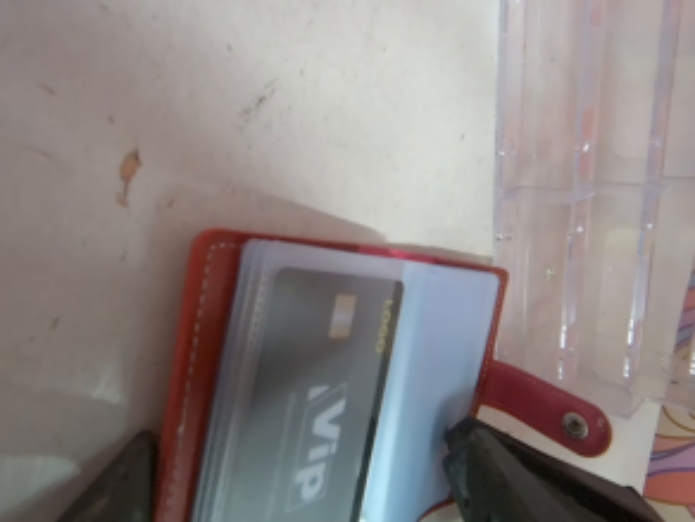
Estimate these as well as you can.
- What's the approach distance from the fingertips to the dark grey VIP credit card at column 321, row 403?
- 17 millimetres.
